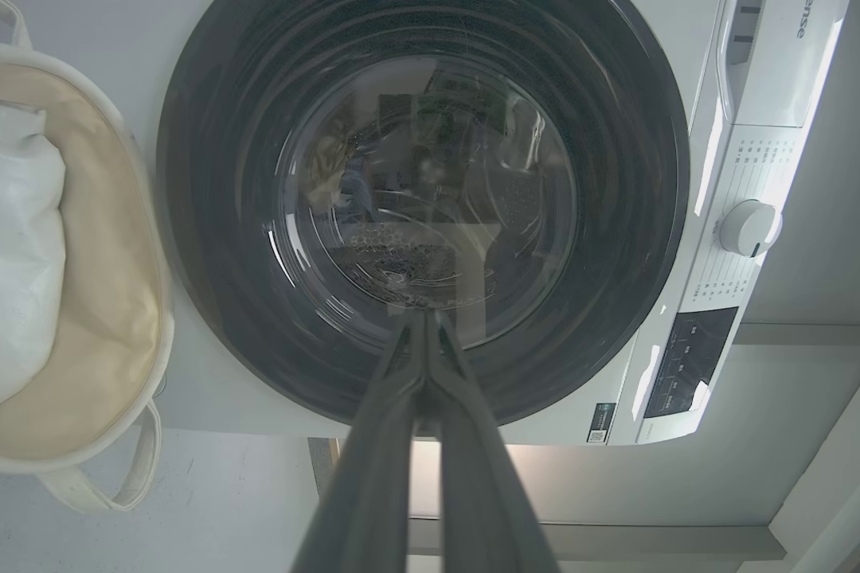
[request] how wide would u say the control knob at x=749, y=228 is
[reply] Approx. 5.3 cm
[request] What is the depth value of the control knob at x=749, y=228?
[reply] Approx. 40.9 cm
